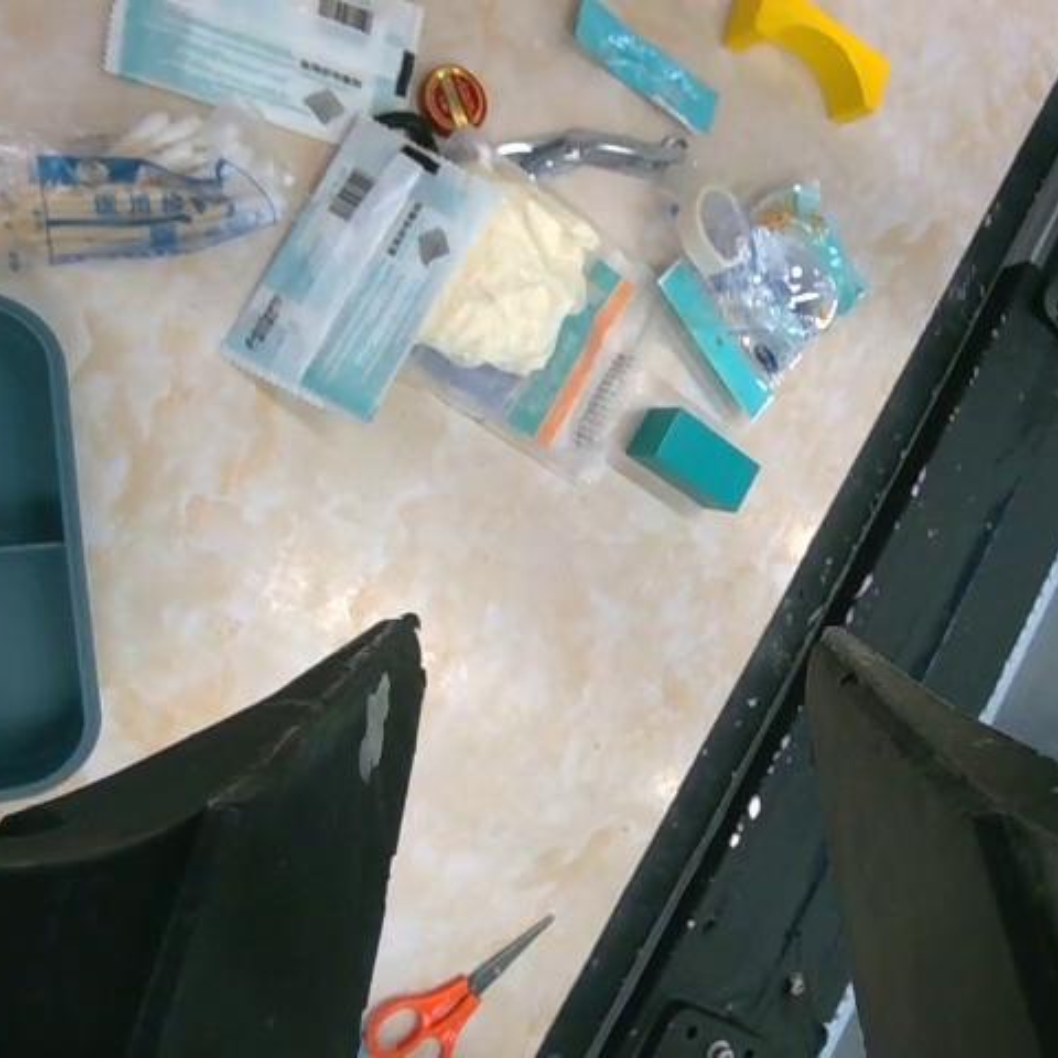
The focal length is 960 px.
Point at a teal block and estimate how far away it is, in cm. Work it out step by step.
Location: (684, 452)
Opposite edges: (642, 421), (746, 497)
Span in pixels = √((746 - 642)² + (497 - 421)²) = 129 px
Physical span ≈ 5.7 cm
Distance from the camera = focal length × physical span / span in pixels = 960 × 5.7 / 129 = 42.4 cm
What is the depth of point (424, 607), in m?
0.386
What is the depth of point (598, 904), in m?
0.436
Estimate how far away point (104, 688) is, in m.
0.333
